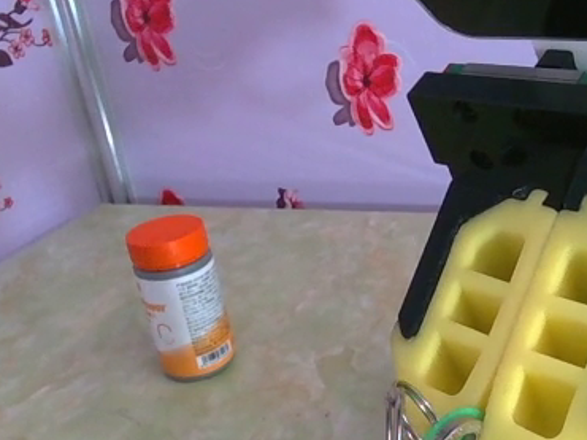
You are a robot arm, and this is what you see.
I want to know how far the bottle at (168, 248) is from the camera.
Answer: Looks like 15.7 in.
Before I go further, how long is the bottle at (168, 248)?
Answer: around 4.5 in
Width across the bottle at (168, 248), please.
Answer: Roughly 2.0 in.
